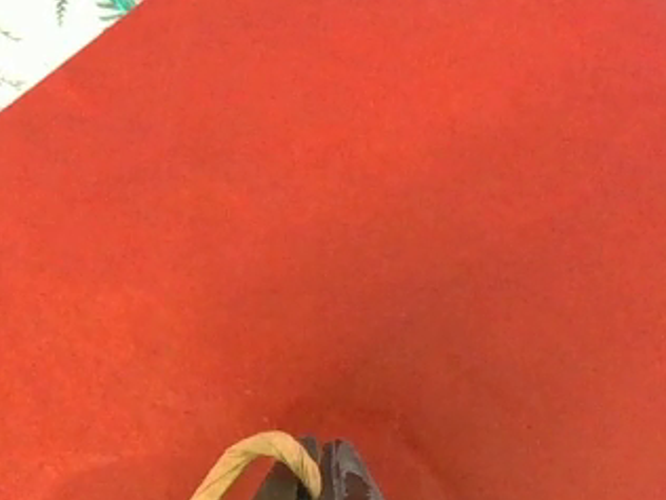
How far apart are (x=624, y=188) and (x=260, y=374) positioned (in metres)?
0.101

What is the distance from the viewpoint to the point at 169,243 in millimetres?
191

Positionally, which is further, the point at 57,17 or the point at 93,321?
the point at 57,17

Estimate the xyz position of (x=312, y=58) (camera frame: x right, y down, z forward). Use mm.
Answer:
(-5, -49, 220)

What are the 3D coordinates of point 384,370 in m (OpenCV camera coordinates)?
(0.011, 0.026, 0.178)

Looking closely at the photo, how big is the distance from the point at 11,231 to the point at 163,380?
0.052m

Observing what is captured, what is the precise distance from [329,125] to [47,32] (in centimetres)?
23.0

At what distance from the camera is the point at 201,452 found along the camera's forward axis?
0.548ft

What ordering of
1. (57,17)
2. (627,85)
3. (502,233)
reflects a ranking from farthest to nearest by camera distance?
1. (57,17)
2. (627,85)
3. (502,233)

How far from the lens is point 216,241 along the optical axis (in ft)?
0.629

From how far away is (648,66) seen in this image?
224 millimetres

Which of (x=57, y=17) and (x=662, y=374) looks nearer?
(x=662, y=374)

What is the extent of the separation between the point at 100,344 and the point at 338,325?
5.2 centimetres

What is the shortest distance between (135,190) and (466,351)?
8.6cm

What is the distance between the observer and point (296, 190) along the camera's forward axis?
200 mm

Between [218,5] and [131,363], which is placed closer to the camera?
[131,363]

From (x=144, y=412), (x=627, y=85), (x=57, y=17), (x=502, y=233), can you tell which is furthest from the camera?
(x=57, y=17)

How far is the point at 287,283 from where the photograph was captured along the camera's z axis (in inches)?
7.38

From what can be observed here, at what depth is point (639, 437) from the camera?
0.174m

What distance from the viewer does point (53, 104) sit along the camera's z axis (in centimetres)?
21.0

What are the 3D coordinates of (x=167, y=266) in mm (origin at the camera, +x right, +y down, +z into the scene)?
(-38, 4, 188)

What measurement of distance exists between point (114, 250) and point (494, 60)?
0.357ft

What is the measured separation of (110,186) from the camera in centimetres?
19.8
